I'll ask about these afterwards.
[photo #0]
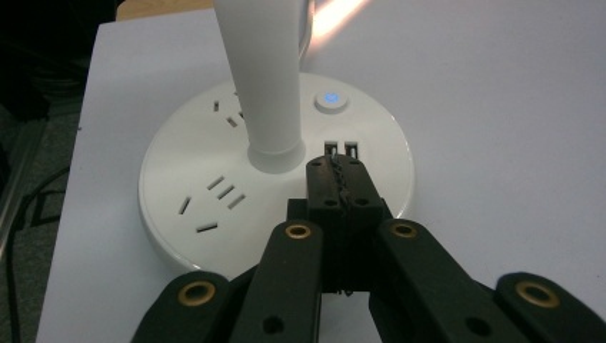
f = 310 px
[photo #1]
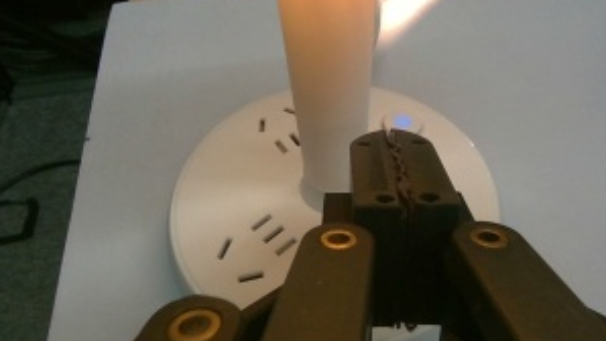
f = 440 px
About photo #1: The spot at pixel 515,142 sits 20.3 cm from the camera.
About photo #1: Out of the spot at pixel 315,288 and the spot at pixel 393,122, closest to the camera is the spot at pixel 315,288.
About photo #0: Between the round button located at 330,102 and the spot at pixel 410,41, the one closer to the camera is the round button located at 330,102.
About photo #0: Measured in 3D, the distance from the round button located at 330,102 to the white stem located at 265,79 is 6.0 cm.
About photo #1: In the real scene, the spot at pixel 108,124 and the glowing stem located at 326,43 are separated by 16.8 cm, point to point.
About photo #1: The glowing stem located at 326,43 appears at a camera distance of 10.0 cm.
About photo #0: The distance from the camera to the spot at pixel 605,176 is 15.9 cm.
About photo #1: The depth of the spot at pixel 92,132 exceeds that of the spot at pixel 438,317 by 14.9 cm.
